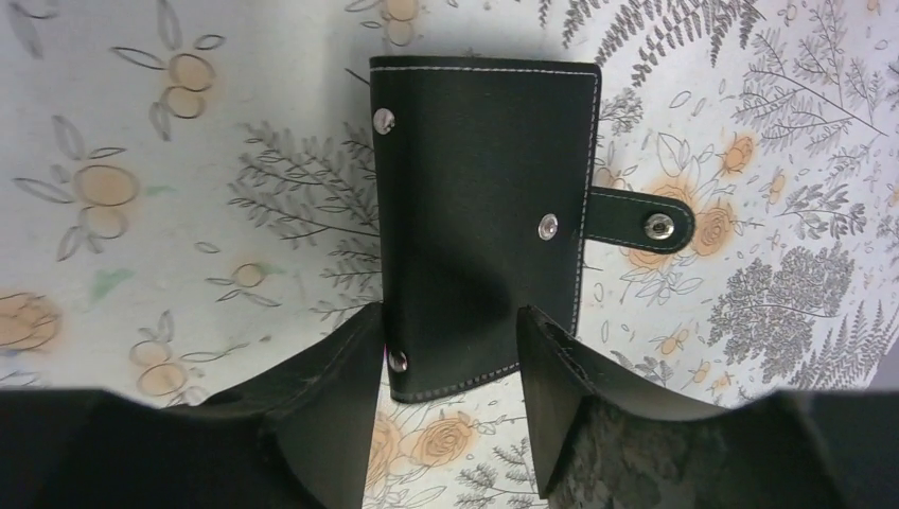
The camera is fourteen centimetres above the table.
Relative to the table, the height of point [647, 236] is three centimetres.
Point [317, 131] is zero centimetres above the table.
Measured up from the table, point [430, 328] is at three centimetres.
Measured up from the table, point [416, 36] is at zero centimetres.
